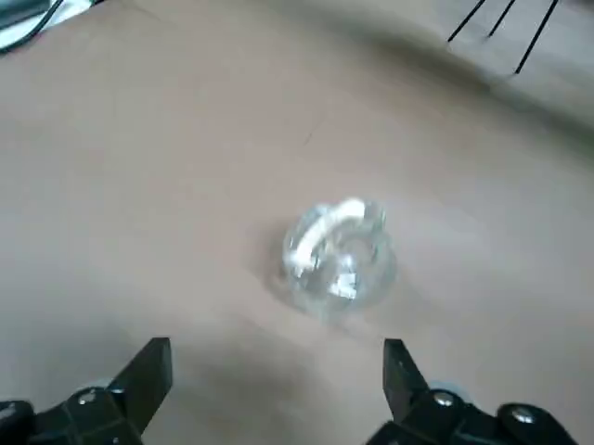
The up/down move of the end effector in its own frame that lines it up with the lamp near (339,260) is 16 millimetres up.
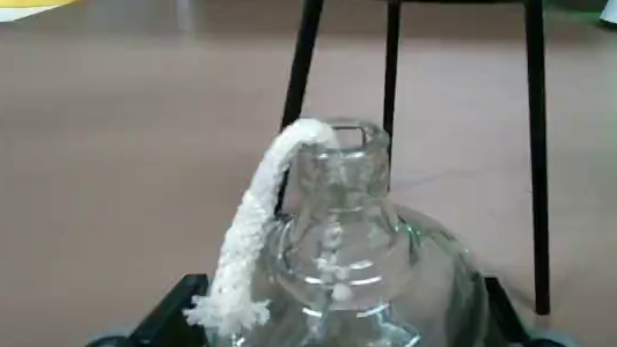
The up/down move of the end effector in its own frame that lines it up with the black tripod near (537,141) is 48 millimetres up.
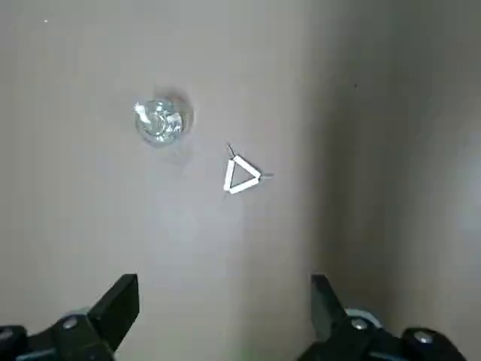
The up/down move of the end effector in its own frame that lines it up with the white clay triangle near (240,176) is 18 millimetres up.
